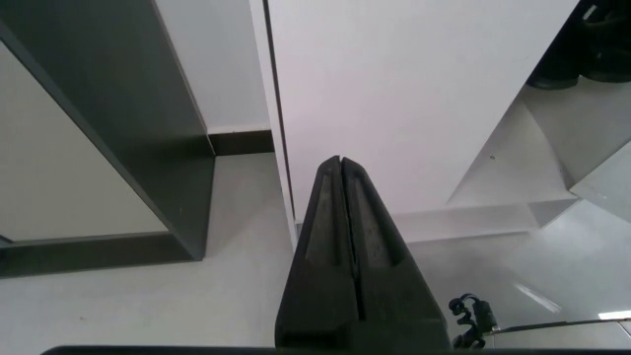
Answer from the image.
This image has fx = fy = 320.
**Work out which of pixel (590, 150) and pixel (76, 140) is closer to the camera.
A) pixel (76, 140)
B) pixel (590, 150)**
A

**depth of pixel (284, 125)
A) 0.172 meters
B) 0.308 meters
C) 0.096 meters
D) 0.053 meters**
B

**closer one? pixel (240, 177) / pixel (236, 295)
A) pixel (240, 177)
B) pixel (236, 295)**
B

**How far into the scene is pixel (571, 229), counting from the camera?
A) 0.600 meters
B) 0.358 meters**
A

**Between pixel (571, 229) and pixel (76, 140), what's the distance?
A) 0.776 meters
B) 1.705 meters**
A

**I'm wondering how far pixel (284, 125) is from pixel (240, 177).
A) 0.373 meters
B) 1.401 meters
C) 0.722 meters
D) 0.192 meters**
A

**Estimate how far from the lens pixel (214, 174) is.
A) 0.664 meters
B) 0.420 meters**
A

